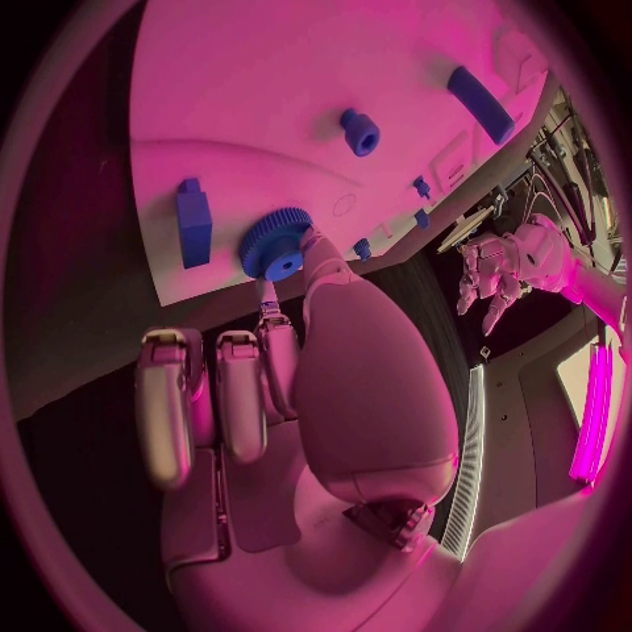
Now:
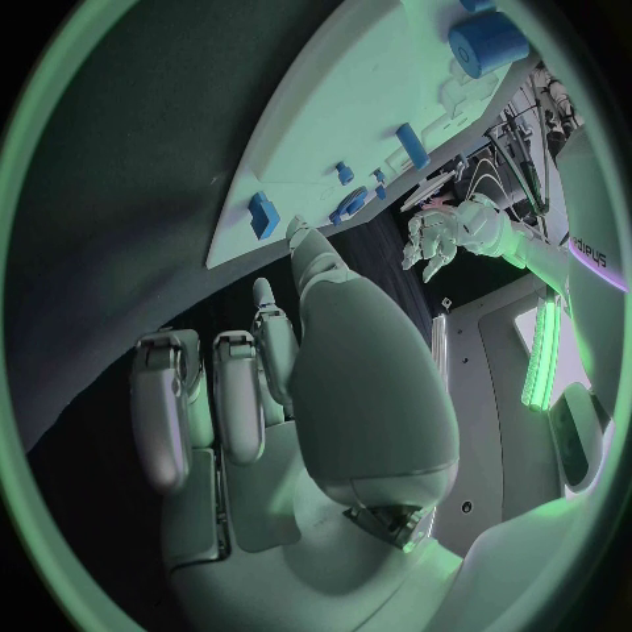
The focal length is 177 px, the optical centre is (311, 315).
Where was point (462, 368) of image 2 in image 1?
[501, 426]
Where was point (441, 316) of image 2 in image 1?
[479, 367]
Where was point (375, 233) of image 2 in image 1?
[412, 277]
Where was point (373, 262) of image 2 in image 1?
[409, 308]
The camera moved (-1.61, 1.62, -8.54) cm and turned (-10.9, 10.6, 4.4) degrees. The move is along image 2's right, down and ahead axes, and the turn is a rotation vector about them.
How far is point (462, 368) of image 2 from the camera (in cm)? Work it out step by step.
In image 1: (501, 426)
Lens distortion: too large to triangulate
Depth ≈ 173.7 cm
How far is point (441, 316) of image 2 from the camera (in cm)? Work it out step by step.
In image 1: (479, 367)
Lens distortion: too large to triangulate
Depth ≈ 287.0 cm
